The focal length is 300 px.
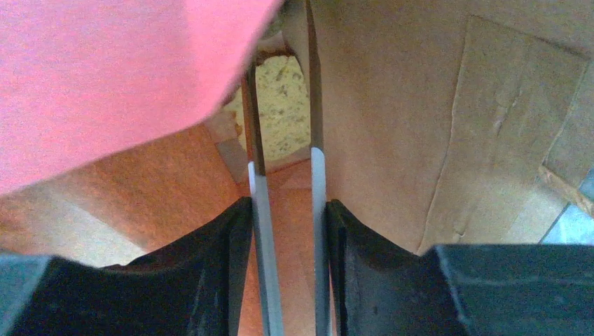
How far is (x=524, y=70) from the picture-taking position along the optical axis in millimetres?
94

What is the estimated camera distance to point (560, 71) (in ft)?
0.278

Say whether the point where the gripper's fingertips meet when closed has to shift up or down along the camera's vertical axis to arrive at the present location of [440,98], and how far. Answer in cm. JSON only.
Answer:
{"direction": "up", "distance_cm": 4.9}

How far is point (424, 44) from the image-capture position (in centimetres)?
13.2

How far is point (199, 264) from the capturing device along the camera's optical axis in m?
0.073

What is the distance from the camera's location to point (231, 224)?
4.17 inches

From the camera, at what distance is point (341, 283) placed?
88 millimetres

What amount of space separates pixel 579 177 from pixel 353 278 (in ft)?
0.262

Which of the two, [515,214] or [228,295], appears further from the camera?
[515,214]

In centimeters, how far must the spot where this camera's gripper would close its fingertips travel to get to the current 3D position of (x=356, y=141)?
10.3

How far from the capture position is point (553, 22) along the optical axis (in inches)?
3.23

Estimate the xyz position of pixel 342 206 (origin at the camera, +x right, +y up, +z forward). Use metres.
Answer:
(0.017, -0.017, 0.127)

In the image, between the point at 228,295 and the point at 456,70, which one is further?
the point at 456,70

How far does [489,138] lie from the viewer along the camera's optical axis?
4.62 inches

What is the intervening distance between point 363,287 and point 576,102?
0.082m

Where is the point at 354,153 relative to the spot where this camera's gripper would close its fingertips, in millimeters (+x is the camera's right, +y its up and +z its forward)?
(47, 29, 89)

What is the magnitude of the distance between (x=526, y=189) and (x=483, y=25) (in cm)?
6.0

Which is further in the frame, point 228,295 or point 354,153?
point 354,153

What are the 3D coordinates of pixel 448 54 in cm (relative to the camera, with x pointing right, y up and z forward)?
(5.9, 4.5, 12.1)

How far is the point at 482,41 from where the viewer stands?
10.4 cm

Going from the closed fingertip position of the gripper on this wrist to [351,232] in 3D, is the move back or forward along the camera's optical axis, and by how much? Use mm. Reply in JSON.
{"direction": "back", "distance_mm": 54}

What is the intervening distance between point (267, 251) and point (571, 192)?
110 mm

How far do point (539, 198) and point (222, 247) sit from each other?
0.359ft

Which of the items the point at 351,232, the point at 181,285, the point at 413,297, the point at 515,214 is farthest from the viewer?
the point at 515,214

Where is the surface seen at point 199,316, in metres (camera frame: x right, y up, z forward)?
(-0.024, -0.035, 0.071)

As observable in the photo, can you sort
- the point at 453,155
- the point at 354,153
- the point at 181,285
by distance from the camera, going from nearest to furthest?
the point at 181,285 → the point at 453,155 → the point at 354,153
